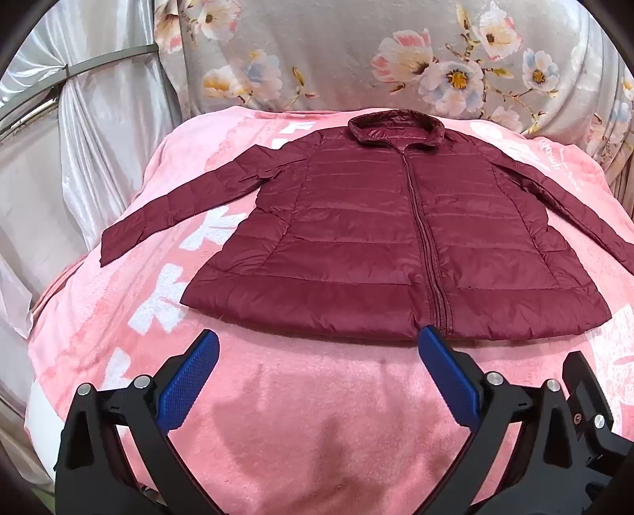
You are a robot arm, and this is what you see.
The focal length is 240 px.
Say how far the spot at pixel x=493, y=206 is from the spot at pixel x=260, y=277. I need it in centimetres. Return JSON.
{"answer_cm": 33.7}
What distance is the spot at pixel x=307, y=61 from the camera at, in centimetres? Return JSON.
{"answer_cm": 52.8}
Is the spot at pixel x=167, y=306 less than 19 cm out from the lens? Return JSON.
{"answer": false}
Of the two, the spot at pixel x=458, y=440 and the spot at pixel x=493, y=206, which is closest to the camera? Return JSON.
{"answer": "spot at pixel x=458, y=440"}
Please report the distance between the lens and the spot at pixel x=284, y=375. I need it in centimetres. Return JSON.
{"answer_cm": 19.1}
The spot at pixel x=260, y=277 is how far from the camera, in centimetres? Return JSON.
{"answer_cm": 24.0}
